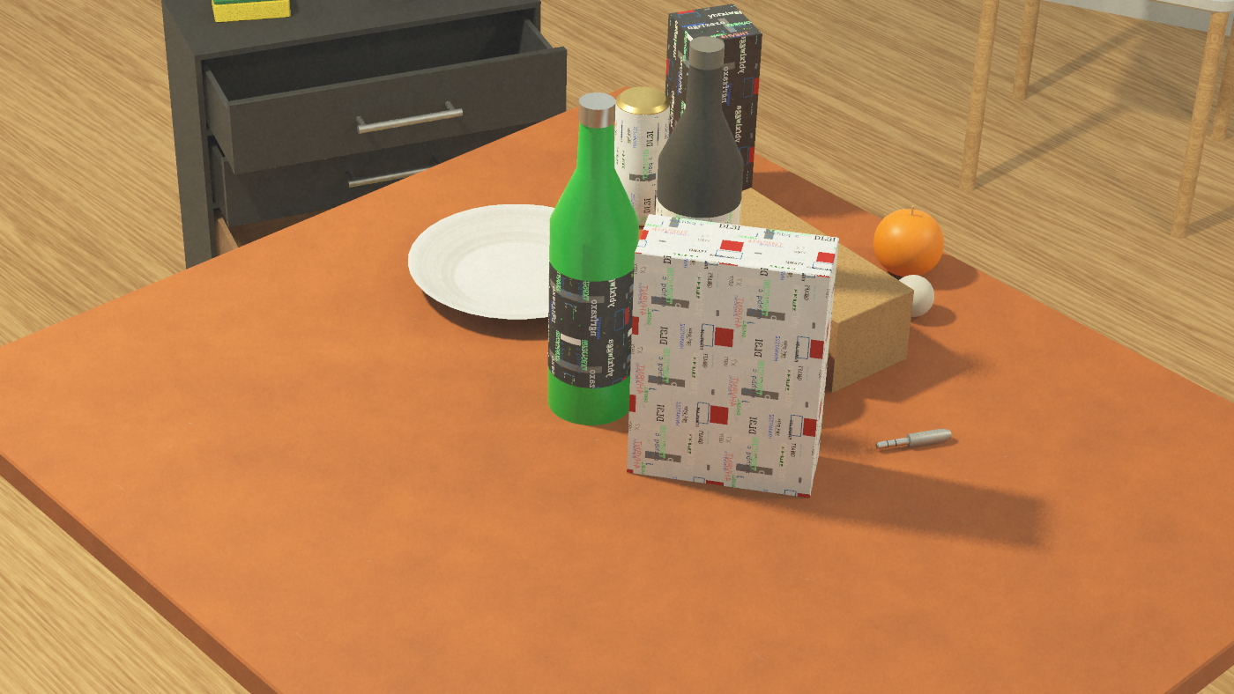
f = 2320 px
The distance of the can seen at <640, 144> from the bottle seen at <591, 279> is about 0.34 m.
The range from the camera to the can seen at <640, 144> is 2.26 m.
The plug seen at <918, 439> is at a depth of 2.02 m.
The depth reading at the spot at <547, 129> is 2.48 m.
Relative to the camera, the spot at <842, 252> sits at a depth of 2.14 m.
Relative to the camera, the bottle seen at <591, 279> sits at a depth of 1.96 m.
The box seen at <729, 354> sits 1.90 m from the camera.
